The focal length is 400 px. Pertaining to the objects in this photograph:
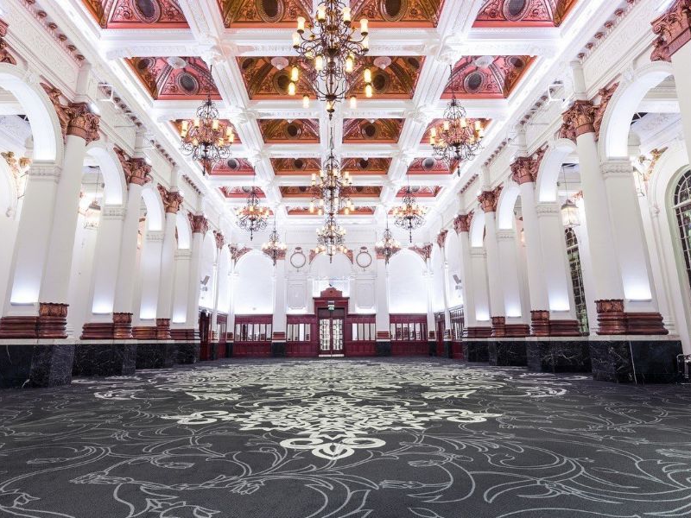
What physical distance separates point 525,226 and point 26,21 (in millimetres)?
9774

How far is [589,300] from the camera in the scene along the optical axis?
10358mm

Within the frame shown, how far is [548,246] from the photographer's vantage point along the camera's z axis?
889cm

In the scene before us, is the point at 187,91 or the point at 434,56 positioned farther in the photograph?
the point at 187,91

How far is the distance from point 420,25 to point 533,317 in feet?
20.9

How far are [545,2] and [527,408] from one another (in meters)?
7.23

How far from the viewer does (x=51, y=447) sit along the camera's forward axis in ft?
7.98

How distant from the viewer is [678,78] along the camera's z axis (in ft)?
17.0

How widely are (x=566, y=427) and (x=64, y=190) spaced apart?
7.45 m

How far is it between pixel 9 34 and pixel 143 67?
346cm

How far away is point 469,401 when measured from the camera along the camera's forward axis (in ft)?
14.0

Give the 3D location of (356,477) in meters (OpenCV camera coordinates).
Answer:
(0.05, 1.04, 1.92)

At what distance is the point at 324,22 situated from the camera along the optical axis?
5311mm

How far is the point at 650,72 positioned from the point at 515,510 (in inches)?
263

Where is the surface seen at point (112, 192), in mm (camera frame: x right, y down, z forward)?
(-5070, -1454, 8629)

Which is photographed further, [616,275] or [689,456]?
[616,275]

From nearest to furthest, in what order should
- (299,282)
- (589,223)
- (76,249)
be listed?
1. (589,223)
2. (76,249)
3. (299,282)

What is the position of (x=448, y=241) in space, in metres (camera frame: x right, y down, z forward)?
(4.07, -0.70, 16.11)

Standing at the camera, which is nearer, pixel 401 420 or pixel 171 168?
pixel 401 420

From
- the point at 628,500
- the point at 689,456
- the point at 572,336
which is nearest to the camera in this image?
the point at 628,500

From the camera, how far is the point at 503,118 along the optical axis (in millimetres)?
9913

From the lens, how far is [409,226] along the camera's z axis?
12.4 metres

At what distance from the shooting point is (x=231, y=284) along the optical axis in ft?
58.4
